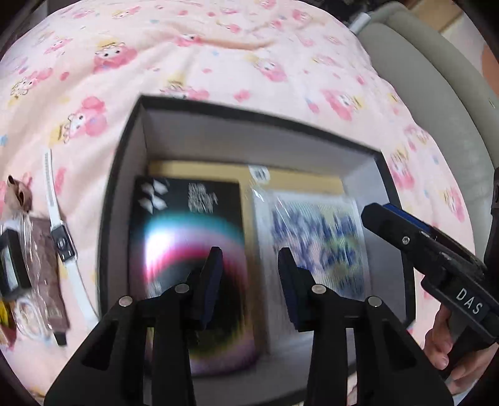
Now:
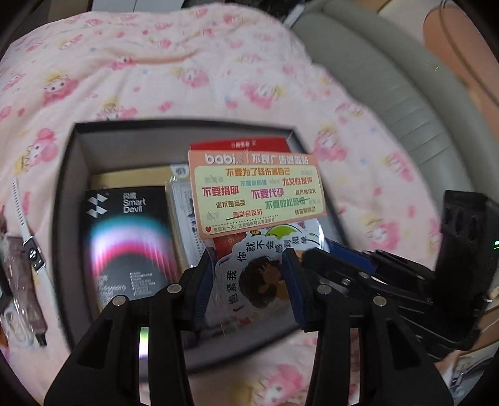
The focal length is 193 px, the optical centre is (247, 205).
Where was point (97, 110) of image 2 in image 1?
[160, 86]
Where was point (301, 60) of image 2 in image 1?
[370, 71]
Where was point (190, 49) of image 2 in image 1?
[263, 39]
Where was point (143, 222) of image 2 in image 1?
[212, 224]
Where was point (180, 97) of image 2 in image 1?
[257, 88]
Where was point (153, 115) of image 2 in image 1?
[227, 101]
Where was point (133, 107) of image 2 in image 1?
[203, 89]
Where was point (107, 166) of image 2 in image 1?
[171, 153]
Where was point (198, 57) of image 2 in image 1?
[272, 49]
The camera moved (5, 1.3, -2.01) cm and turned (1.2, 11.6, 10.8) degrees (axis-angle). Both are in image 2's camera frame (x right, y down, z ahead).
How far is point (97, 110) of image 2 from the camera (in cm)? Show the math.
Match in image 1: (160, 86)
Lens distortion: too large to triangulate
Depth ≈ 22.5 cm
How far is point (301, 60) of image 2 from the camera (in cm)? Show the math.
Match in image 1: (370, 71)
Lens distortion: too large to triangulate
Depth ≈ 58.2 cm
